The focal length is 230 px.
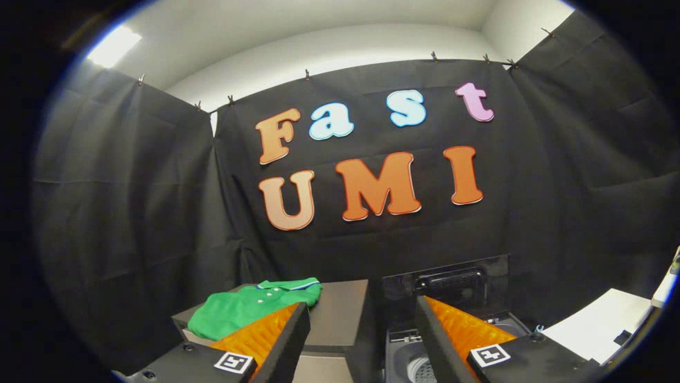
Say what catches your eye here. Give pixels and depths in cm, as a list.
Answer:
- grey box (335, 315): 38.1 cm
- open washing machine (420, 370): 39.6 cm

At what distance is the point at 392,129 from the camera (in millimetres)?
1134

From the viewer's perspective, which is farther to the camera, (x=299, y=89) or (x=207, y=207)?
(x=299, y=89)

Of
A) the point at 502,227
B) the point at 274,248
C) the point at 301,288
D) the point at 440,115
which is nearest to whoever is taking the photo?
the point at 301,288

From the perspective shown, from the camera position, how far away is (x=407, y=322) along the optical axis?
0.53 metres

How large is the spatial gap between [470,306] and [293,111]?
1390mm

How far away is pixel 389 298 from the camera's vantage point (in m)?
0.55

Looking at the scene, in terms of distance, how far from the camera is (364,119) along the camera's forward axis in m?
1.18

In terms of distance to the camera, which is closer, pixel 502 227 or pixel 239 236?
pixel 502 227

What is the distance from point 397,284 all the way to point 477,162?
0.85 m

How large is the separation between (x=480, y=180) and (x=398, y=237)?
21.31 inches

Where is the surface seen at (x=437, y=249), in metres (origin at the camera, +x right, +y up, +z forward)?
(0.476, -0.321, 1.009)

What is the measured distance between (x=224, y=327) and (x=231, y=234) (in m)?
1.02

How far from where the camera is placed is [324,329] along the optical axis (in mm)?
323

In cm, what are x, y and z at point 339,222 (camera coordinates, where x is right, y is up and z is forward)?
(-0.5, -17.8, 113.9)

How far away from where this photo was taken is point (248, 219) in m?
1.28

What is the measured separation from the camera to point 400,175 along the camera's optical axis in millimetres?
1095

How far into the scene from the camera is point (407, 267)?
103.3 centimetres
